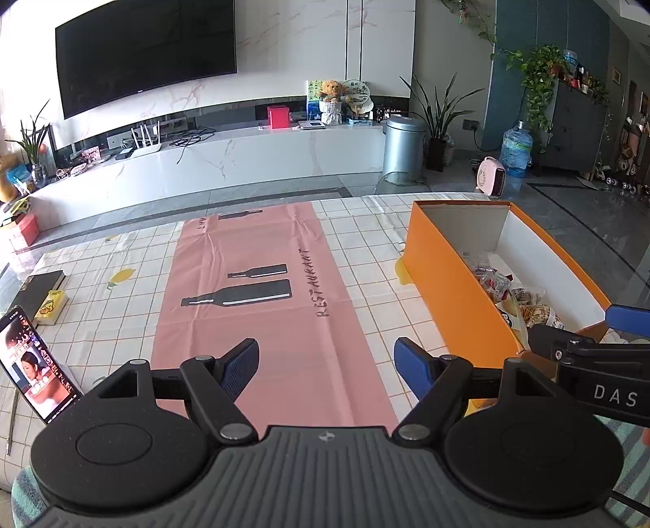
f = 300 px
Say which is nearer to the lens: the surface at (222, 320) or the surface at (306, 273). the surface at (222, 320)
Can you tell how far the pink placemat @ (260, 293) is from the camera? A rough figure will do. approx. 46 centimetres
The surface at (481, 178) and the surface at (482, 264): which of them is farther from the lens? the surface at (481, 178)
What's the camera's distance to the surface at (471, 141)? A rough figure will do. approx. 221 centimetres
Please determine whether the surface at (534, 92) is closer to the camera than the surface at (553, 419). no
